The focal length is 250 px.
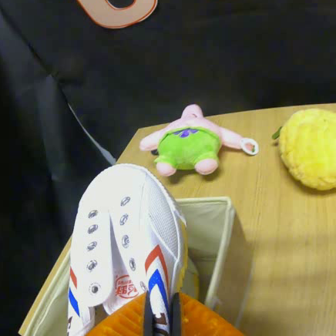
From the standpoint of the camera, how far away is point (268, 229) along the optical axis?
386 mm

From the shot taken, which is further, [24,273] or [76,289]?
[24,273]

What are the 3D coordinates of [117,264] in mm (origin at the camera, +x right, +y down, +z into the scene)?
(-31, 66, 140)

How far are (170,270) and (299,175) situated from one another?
0.343 meters

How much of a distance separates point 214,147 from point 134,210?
0.389 metres

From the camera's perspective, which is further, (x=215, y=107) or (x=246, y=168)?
(x=215, y=107)

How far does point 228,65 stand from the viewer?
70.9 centimetres

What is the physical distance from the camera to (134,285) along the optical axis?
13.0cm

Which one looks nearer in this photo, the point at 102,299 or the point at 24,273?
the point at 102,299

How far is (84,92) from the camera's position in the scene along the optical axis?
984mm

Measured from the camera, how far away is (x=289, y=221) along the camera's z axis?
1.244 feet

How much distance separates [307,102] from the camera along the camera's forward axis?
68.9 cm

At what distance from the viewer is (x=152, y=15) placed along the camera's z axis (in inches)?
25.84

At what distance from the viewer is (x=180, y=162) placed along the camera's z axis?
52.3 centimetres

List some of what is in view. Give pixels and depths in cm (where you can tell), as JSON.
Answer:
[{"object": "open beige storage box", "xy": [220, 236]}, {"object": "white shoe", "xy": [125, 243], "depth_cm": 14.5}]

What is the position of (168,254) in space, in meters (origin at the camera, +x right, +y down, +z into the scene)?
(0.000, 0.055, 0.134)

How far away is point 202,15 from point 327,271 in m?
0.768

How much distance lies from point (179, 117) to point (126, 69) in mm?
283
